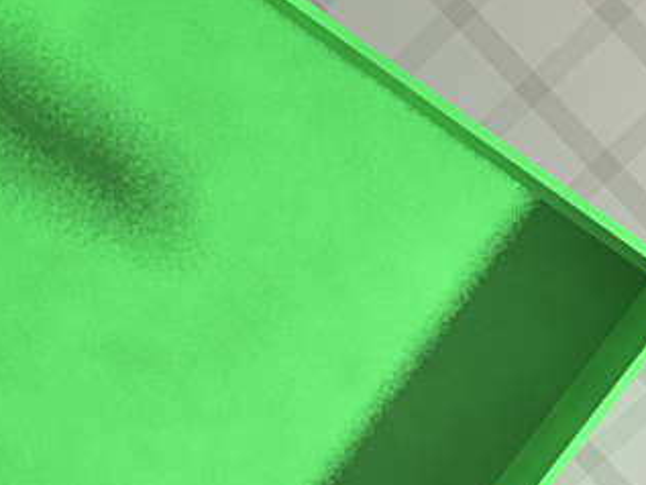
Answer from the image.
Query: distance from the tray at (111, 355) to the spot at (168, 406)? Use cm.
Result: 1.9 cm.
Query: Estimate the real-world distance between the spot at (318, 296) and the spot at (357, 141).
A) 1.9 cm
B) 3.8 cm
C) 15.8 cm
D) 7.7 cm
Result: B
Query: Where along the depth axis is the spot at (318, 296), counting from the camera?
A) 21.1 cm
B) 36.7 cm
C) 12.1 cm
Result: A
